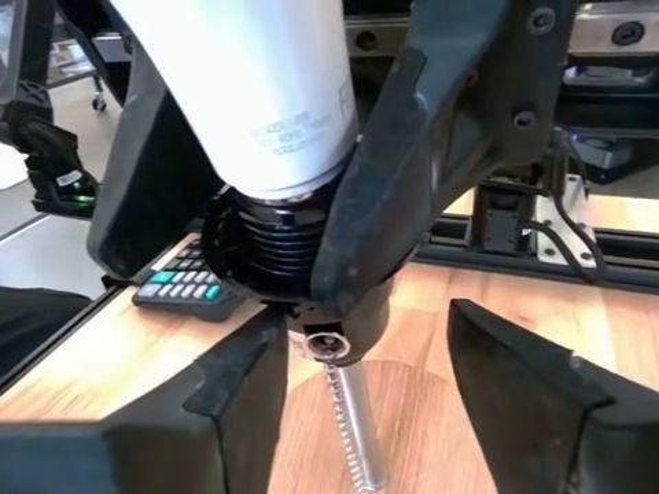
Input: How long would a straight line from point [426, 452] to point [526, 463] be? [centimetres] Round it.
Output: Roughly 22 centimetres.
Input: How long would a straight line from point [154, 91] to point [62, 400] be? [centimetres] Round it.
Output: Roughly 33 centimetres.
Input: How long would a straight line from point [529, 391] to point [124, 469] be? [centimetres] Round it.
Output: Roughly 6 centimetres.
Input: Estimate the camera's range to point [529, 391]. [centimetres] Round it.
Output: Roughly 7 centimetres.
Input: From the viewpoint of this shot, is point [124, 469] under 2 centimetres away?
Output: No.
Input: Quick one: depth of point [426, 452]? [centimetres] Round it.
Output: Roughly 27 centimetres.
